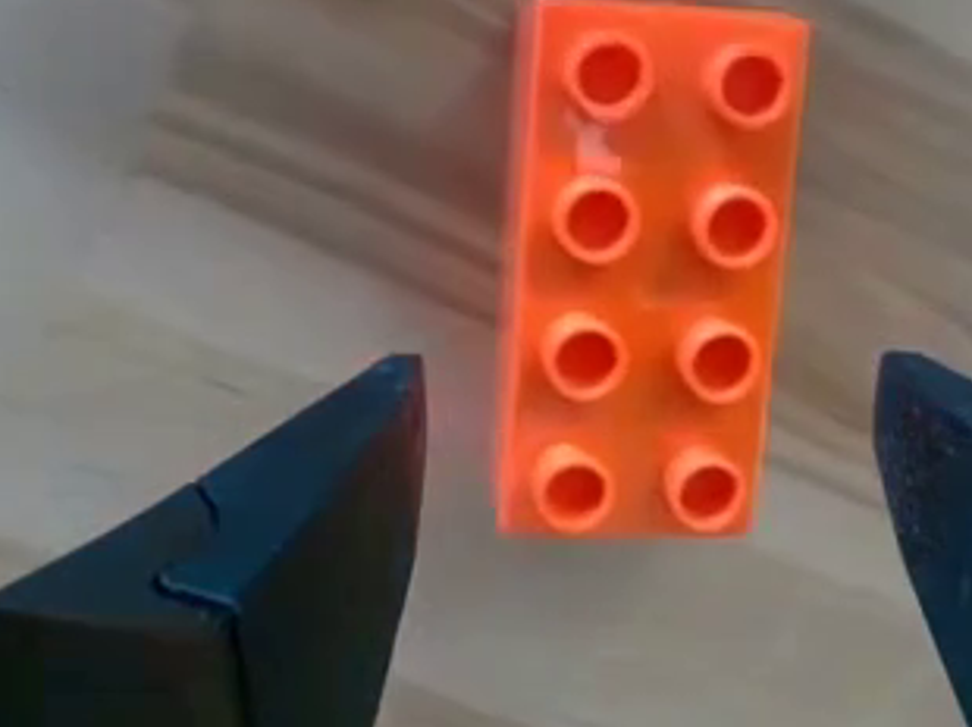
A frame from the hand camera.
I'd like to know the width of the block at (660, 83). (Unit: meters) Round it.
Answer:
I'd say 0.03 m.
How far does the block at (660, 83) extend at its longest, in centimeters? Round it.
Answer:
I'd put the block at (660, 83) at 6 cm.
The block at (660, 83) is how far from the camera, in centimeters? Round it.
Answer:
Maybe 11 cm.
